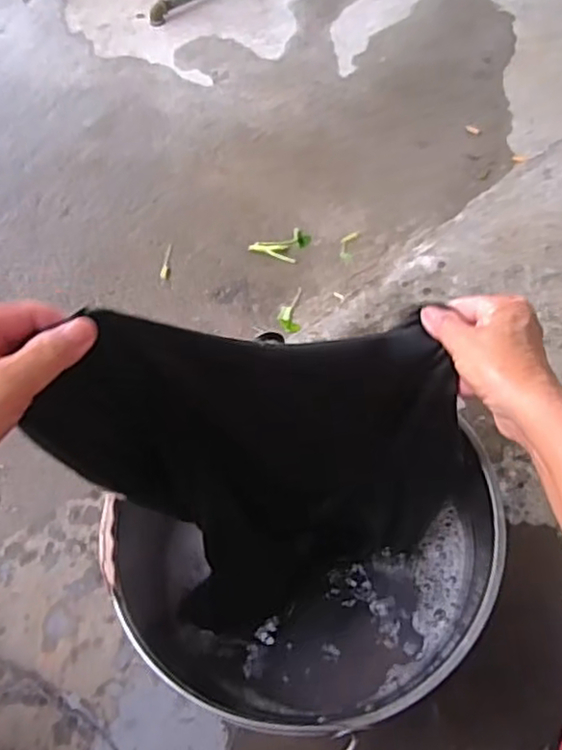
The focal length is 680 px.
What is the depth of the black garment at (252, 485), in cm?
51.6
